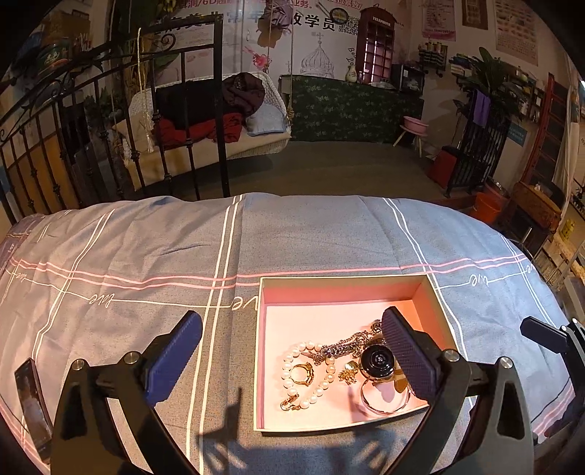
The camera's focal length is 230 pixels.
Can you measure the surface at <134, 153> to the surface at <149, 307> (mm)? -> Roughly 698 millimetres in a straight line.
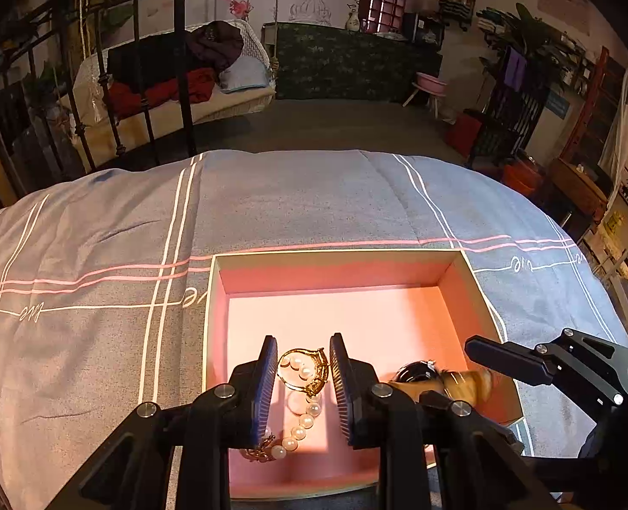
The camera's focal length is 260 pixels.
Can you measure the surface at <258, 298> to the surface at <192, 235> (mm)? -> Roughly 109 millimetres in a straight line.
